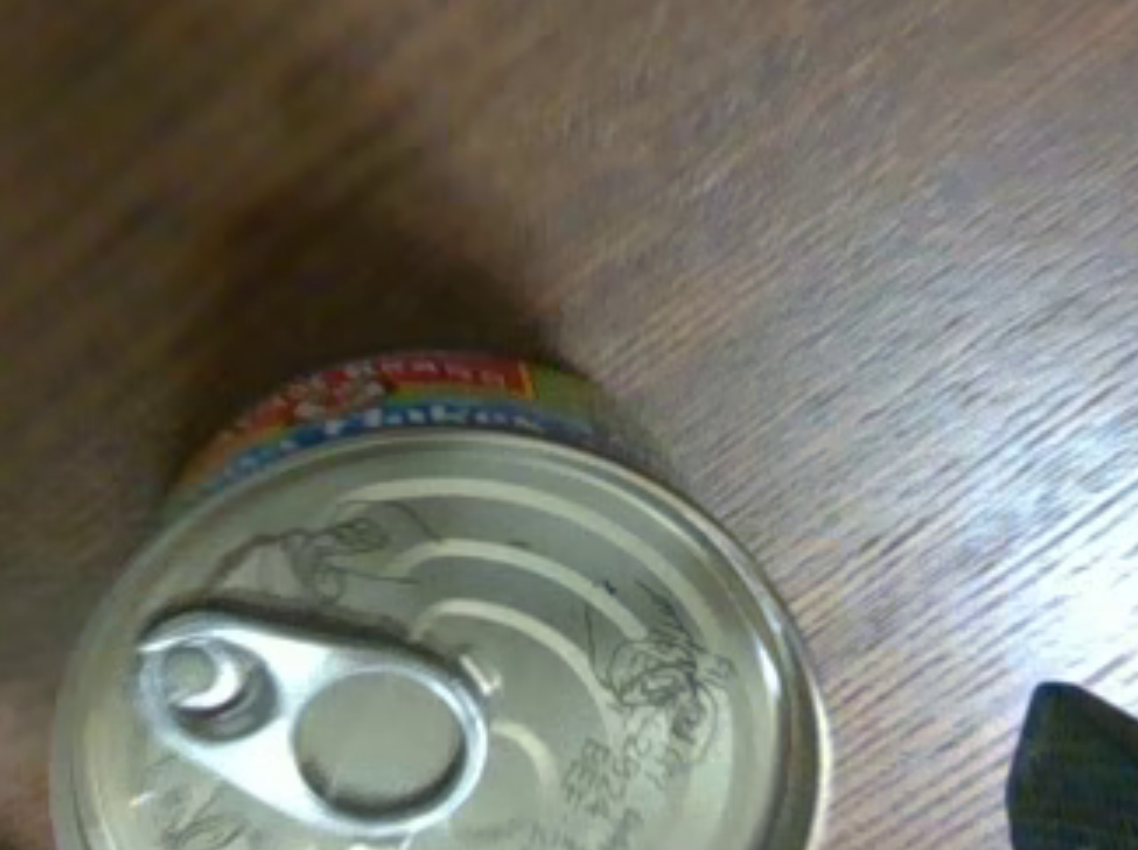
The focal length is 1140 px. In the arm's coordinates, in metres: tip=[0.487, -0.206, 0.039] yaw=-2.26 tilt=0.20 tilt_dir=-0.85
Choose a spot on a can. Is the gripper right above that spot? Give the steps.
Can: pixel (442, 732)
Spot straight below the gripper: (432, 666)
Gap right in the picture: about 0.001 m
Gap up in the picture: about -0.007 m
Picture right, in the arm's axes = (cos(yaw), sin(yaw)) = (cos(-2.26), sin(-2.26)) = (-0.636, -0.772)
Picture up, in the arm's axes = (-sin(yaw), cos(yaw)) = (0.772, -0.636)
Move = gap right * picture right + gap up * picture up = 0.001 * (-0.636, -0.772) + (-0.007) * (0.772, -0.636) = (-0.006, 0.004) m
Goal = tip + move = (0.487, -0.206) + (-0.006, 0.004) = (0.481, -0.202) m
Distance to move = sqrt((-0.006)^2 + 0.004^2) = 0.007 m
Lined up (within 0.02 m)? 0.007 < 0.02, so yes
